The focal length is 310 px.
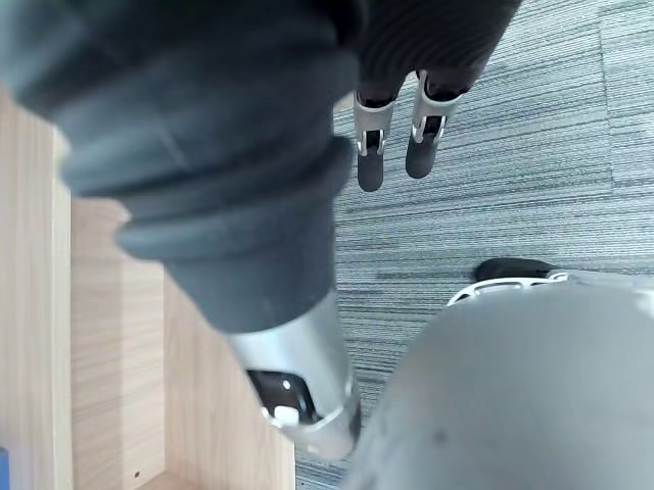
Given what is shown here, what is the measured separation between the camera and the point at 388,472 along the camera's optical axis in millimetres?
87

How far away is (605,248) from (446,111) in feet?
1.606

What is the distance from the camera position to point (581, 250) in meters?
0.474

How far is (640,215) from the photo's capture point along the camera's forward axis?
44.2cm

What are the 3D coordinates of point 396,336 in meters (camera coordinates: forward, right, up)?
(0.606, 0.154, -0.154)

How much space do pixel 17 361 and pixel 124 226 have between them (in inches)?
17.29

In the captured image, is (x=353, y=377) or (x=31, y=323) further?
(x=31, y=323)

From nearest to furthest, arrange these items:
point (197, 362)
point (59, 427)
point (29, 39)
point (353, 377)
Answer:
point (29, 39) < point (353, 377) < point (59, 427) < point (197, 362)

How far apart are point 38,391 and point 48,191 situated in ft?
0.697

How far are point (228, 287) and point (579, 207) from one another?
23.52 inches

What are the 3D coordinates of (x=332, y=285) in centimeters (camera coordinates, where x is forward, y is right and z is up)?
(7.4, 0.3, -0.7)

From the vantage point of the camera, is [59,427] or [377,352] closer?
[59,427]

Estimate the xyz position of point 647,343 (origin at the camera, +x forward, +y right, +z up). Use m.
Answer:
(0.118, 0.129, -0.034)

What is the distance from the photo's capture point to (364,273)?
63.7 centimetres

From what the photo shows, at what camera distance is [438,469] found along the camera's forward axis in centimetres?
8.5

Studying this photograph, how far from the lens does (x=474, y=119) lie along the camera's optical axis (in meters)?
0.543

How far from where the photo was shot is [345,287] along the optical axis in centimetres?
65.7

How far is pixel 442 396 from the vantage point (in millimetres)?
104

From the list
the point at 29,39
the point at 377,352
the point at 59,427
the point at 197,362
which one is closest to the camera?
the point at 29,39

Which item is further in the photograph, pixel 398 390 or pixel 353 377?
pixel 398 390

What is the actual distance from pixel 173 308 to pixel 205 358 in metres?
0.154

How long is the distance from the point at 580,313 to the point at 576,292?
0.019 meters

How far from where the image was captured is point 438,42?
77mm
